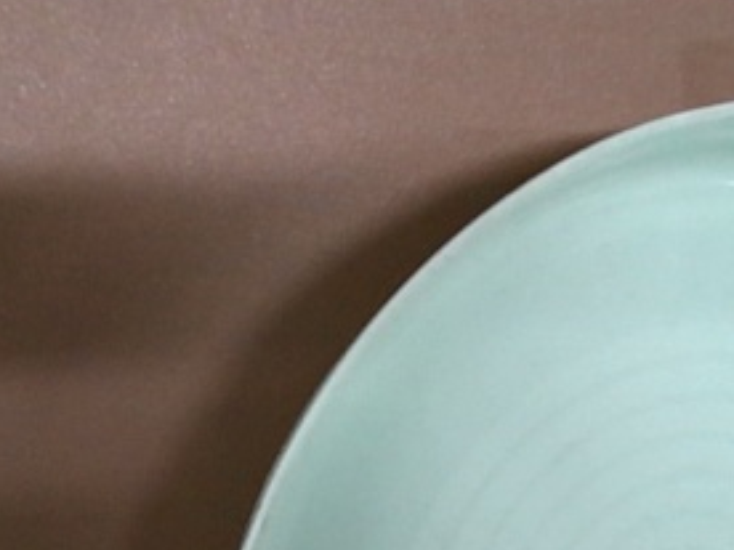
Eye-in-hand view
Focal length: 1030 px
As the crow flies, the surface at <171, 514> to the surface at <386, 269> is 2 inches.
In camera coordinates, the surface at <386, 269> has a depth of 7 inches.
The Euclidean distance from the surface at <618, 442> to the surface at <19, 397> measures 4 inches.
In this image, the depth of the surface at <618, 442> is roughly 6 inches.
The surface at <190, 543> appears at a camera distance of 7 inches.
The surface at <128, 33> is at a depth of 6 inches.
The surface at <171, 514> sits 7 inches from the camera.
